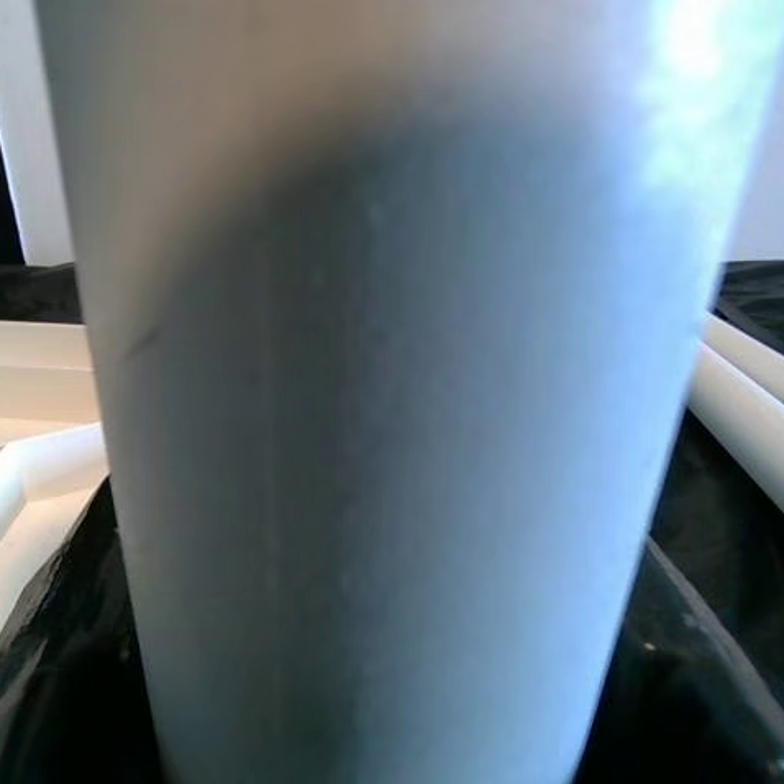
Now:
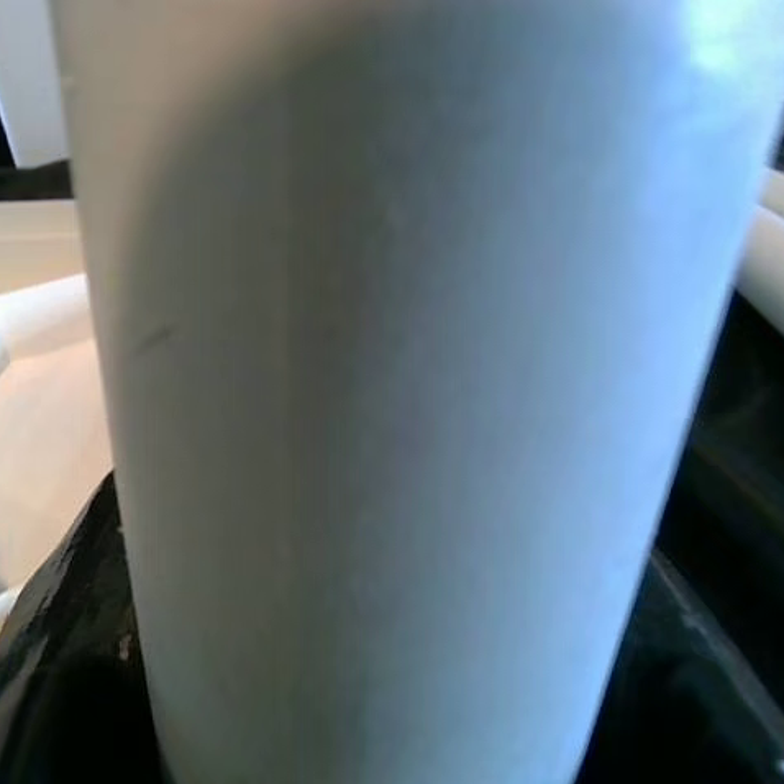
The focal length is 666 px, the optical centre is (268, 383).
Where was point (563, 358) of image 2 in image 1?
out of view
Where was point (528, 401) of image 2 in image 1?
out of view
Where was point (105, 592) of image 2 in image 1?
on the gripper
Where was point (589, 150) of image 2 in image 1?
out of view
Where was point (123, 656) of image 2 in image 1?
on the gripper
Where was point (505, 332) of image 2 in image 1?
out of view
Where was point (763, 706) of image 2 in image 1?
on the gripper
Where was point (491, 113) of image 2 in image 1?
out of view
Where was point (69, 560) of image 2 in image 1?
on the gripper
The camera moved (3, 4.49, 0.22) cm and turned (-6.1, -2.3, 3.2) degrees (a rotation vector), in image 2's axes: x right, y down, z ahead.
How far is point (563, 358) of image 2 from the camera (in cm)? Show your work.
Same point in image 1: out of view, so can't triangulate
Depth ≈ 5.0 cm
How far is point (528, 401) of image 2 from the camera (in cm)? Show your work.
Same point in image 1: out of view, so can't triangulate
Depth ≈ 5.1 cm
